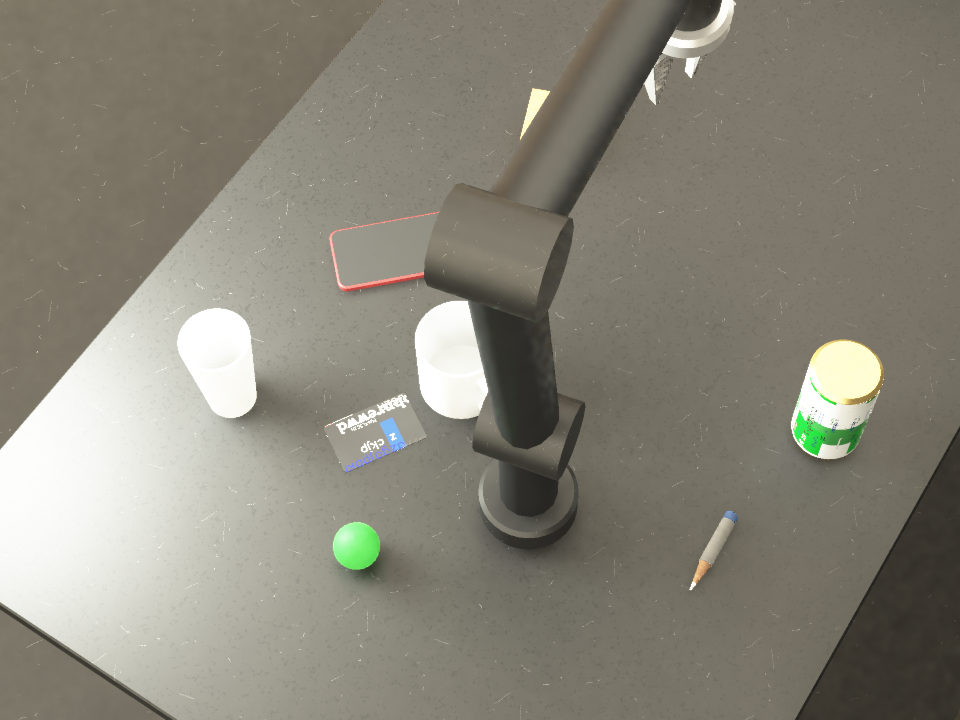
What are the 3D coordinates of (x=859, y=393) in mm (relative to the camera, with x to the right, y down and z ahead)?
(335, 30, 1467)

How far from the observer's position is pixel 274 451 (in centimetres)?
158.7

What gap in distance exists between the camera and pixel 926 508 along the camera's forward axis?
245.2cm

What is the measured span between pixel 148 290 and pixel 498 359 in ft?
1.996

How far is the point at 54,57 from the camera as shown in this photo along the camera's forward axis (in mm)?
2893

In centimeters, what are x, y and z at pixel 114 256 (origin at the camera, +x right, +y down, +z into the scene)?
(-59.3, -16.8, 269.3)

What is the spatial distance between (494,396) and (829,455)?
0.426 m

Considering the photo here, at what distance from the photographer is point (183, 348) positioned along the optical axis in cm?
152.5

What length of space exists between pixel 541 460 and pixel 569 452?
4.5cm

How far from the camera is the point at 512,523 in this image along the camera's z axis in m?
1.508

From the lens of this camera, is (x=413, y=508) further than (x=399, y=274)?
No

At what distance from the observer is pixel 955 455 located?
2492 millimetres

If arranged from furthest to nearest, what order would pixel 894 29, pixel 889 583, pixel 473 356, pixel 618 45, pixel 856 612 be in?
pixel 889 583, pixel 894 29, pixel 473 356, pixel 856 612, pixel 618 45

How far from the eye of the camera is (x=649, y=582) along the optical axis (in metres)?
1.515

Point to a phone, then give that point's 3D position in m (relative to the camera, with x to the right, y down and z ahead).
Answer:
[381,252], at (-0.100, -0.109, 1.682)

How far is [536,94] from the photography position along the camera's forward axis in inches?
68.41

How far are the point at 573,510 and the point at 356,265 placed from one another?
0.351 meters

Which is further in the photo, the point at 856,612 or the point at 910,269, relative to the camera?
the point at 910,269

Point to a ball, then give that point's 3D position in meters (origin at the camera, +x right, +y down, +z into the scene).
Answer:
[356,546], at (-0.111, 0.168, 1.494)
